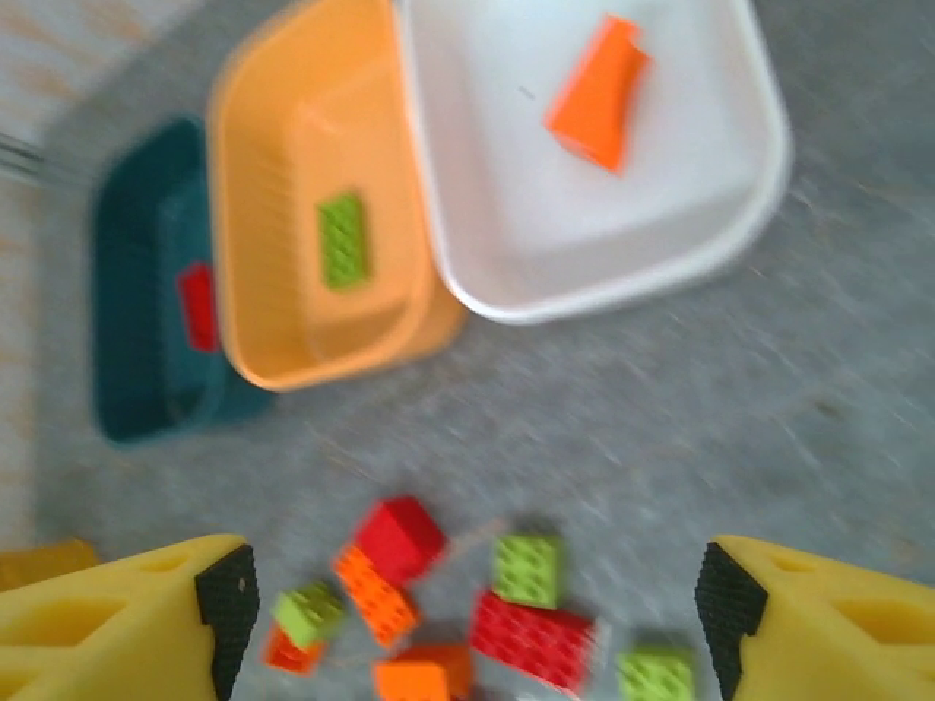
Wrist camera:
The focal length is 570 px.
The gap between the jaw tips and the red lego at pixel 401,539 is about 24.6 cm.
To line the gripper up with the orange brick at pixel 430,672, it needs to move 2.4 cm left.
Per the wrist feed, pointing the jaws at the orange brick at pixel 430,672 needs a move down.
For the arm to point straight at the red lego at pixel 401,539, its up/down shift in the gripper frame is 16.8 cm down.
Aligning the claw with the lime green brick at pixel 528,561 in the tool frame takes 2.8 cm right and 15.8 cm down.
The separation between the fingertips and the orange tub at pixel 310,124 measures 41.7 cm.
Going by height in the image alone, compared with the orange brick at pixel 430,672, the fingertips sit higher.
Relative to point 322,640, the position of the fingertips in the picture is higher.
